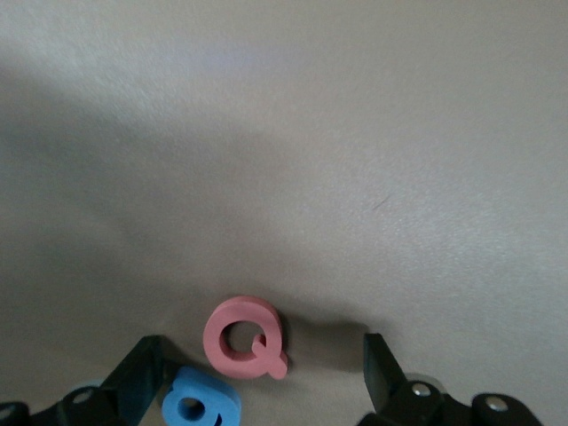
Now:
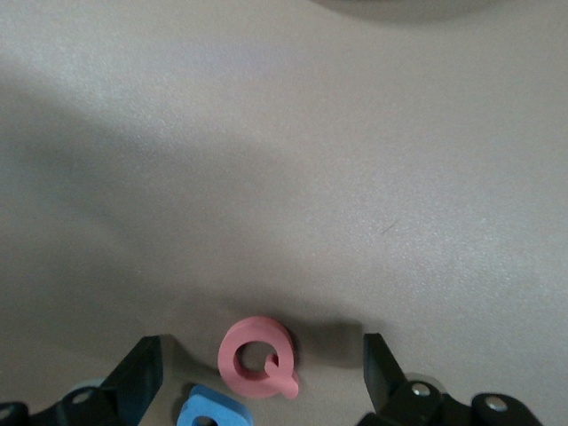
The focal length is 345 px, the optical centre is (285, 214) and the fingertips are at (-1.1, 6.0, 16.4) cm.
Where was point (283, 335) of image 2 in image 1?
[271, 315]
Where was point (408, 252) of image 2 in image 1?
[401, 228]
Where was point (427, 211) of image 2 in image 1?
[421, 186]
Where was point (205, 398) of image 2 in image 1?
[191, 379]
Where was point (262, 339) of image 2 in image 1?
[249, 319]
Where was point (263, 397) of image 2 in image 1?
[250, 378]
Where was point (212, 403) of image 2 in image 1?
[198, 384]
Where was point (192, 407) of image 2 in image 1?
[177, 389]
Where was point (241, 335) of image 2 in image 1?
[228, 314]
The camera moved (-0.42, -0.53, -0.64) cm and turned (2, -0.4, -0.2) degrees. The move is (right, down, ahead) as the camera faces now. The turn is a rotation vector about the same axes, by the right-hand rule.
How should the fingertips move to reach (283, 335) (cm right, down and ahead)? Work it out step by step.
In image 1: (271, 315)
Lens distortion: small
Without the rotation = (271, 315) rotated by (-2, 0.4, 0.2) degrees = (273, 328)
Disparity in x = 273 - 283 = -10 px
Pixels from centre = 273 - 285 = -12 px
Depth = (focal length * move right - pixels from centre * move ahead) / disparity = (345 * (-0.42) - (-12) * (-0.64)) / (-10) = (-144.9 - 7.68) / (-10) = -152.58 / (-10) = 15.3 cm
Right of the camera = (x - centre x) * depth / focal length = (283 - 285) * 15.3 / 345 = -0.1 cm
Down from the camera = (y - centre y) * depth / focal length = (335 - 214) * 15.3 / 345 = 5.4 cm
Offset = (right, down, depth) - fingertips = (-0.1, 5.4, 15.3) - (-1.1, 6.0, 16.4) = (1.0, -0.6, -1.1) cm
Is that point where the fingertips would close? yes
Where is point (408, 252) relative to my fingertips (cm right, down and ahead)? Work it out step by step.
In image 1: (401, 228)
Lens distortion: small
Without the rotation = (401, 228) rotated by (-2, 0.4, 0.2) degrees = (404, 241)
Disparity in y = 241 - 252 = -11 px
Pixels from centre = 241 - 214 = 27 px
Depth = (focal length * move down - pixels from centre * move ahead) / disparity = (345 * (-0.53) - 27 * (-0.64)) / (-11) = (-182.85 - (-17.28)) / (-11) = -165.57 / (-11) = 15.1 cm
Right of the camera = (x - centre x) * depth / focal length = (408 - 285) * 15.1 / 345 = 5.4 cm
Down from the camera = (y - centre y) * depth / focal length = (252 - 214) * 15.1 / 345 = 1.7 cm
Offset = (right, down, depth) - fingertips = (5.4, 1.7, 15.1) - (-1.1, 6.0, 16.4) = (6.5, -4.3, -1.3) cm
Is that point where the fingertips would close? no
